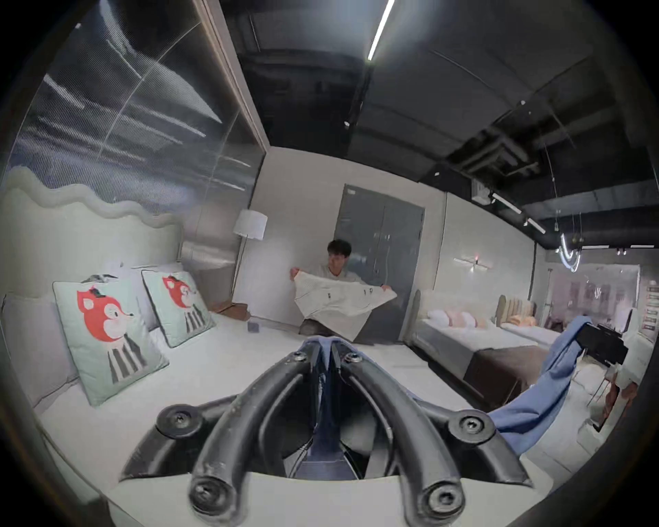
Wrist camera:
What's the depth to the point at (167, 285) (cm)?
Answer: approx. 78.2 cm
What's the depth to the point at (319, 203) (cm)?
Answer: approx. 290.3 cm
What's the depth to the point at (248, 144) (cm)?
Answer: approx. 215.0 cm
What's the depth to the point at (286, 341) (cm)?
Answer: approx. 115.1 cm
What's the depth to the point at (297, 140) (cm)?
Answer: approx. 286.9 cm
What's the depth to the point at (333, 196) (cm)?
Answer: approx. 292.2 cm
